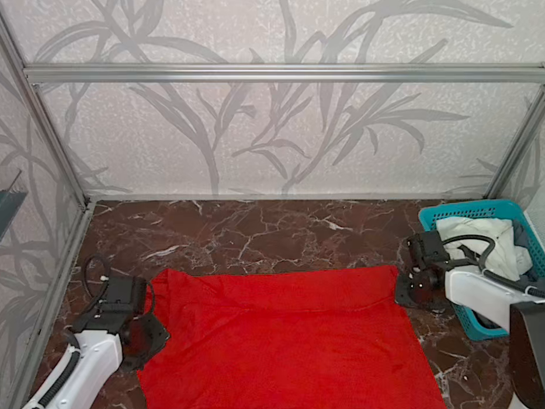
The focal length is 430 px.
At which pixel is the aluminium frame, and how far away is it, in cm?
(32, 74), 96.4 cm
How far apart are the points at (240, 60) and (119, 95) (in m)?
0.307
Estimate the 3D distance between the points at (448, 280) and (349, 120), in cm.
55.2
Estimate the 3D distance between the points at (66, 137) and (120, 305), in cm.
63.7
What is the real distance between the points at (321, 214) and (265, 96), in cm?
35.7
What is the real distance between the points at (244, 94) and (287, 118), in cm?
13.0
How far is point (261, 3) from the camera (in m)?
0.882
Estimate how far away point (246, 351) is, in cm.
95.5
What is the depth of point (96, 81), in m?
1.012
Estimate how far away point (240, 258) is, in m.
1.106
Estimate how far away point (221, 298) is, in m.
1.024
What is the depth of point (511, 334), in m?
0.534
